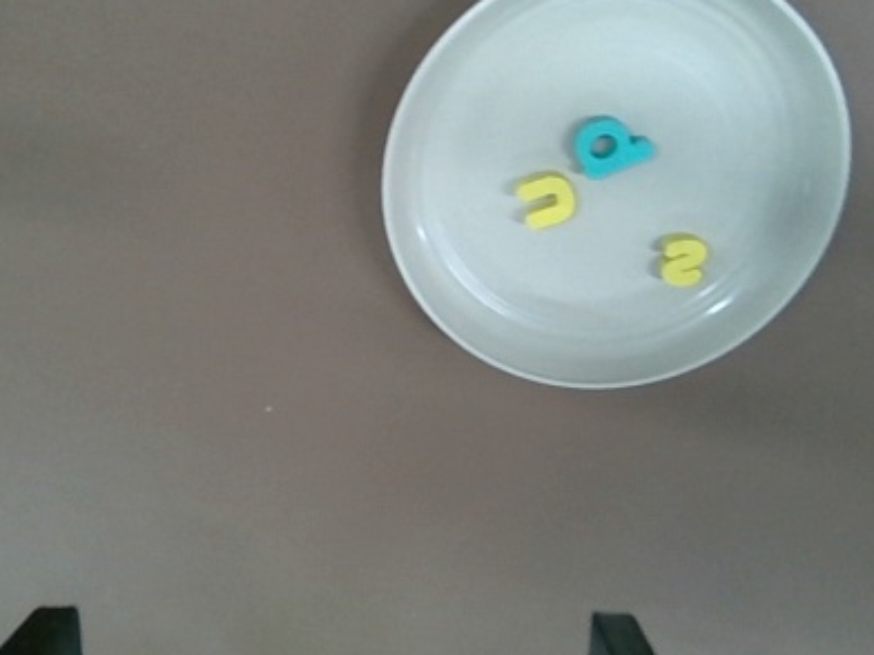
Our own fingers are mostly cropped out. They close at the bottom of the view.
how do i move the hand so it points straight at the plate at column 645, row 92, left/right and up/down
[A] right: 11.9 centimetres / up: 13.2 centimetres
[B] left: 11.9 centimetres / up: 13.2 centimetres
[C] right: 11.9 centimetres / down: 13.2 centimetres
[D] left: 11.9 centimetres / down: 13.2 centimetres
Answer: A
Along the gripper's forward direction, how far do the fingertips have left to the plate at column 645, row 92?
[A] 46.6 centimetres
[B] 5.1 centimetres
[C] 10.7 centimetres
[D] 22.3 centimetres
Answer: D
